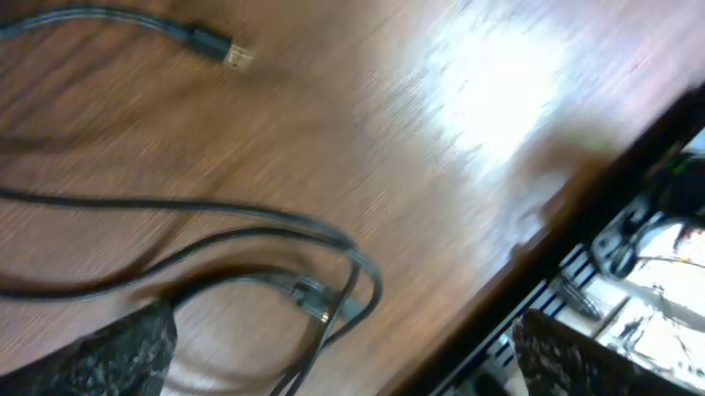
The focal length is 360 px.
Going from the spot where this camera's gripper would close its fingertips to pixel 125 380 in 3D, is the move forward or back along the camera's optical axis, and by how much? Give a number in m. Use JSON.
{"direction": "back", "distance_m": 0.020}

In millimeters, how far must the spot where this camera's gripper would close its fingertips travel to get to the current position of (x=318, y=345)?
184

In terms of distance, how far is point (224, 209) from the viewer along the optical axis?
0.21 m

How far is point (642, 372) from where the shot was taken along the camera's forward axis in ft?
0.21

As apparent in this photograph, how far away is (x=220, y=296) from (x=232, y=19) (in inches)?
6.51

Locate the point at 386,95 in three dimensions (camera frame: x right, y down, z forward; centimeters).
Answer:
(2.1, -6.6, 22.9)

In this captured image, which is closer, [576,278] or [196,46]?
[196,46]

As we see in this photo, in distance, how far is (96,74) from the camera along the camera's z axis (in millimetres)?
172

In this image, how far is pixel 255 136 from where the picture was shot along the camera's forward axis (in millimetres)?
208

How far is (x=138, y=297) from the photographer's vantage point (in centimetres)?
21.2

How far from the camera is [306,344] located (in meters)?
0.27

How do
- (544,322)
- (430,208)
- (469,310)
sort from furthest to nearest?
1. (469,310)
2. (430,208)
3. (544,322)

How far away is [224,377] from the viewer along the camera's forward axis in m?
0.25

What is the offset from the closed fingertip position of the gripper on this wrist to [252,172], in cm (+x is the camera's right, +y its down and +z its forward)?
(-5.9, -5.0, 11.8)

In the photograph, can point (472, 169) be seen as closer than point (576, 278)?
Yes

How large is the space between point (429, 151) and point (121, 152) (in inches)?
7.38

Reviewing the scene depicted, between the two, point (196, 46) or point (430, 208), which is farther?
point (430, 208)

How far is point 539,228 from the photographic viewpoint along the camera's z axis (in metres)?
0.32

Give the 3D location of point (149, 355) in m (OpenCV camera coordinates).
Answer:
(-0.047, 0.037, 0.082)

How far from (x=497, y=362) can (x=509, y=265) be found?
0.302 feet

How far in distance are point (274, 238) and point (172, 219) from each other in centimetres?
6.1

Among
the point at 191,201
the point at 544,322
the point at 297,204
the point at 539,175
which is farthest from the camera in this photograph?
the point at 539,175

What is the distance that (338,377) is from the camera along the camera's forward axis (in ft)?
0.96

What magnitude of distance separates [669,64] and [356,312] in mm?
351

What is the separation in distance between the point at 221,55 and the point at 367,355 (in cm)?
24.6

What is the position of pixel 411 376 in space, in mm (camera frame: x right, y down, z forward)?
(53, 163, 325)

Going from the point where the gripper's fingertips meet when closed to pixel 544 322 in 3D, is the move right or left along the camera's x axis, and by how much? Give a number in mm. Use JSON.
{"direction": "right", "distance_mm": 47}
